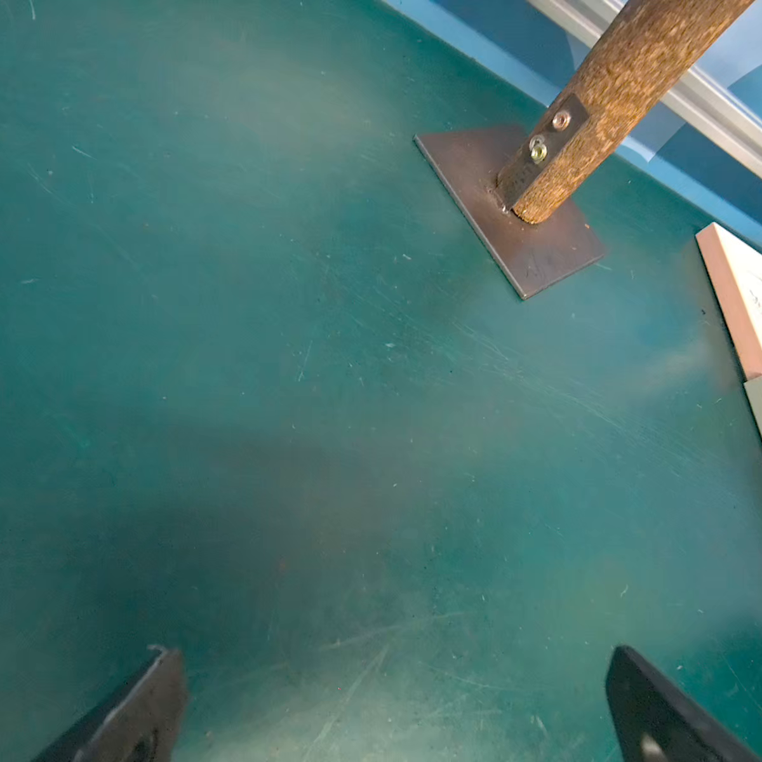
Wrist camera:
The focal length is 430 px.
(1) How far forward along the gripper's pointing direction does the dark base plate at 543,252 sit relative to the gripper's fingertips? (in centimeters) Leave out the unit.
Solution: 26.9
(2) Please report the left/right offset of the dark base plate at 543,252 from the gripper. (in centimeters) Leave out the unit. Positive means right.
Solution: +11.1
